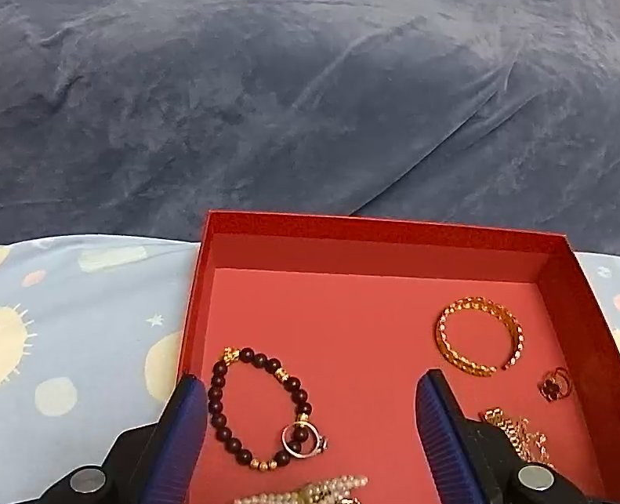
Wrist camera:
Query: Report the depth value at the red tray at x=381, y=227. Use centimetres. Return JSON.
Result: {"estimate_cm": 29.5}
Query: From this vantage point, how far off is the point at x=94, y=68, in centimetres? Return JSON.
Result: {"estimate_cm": 62.2}
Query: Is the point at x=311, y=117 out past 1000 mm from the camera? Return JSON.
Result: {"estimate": false}
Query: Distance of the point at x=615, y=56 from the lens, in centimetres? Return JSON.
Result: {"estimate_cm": 79.9}
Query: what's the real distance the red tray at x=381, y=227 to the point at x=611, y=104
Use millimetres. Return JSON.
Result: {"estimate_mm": 721}
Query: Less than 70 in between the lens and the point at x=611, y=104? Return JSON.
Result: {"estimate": true}
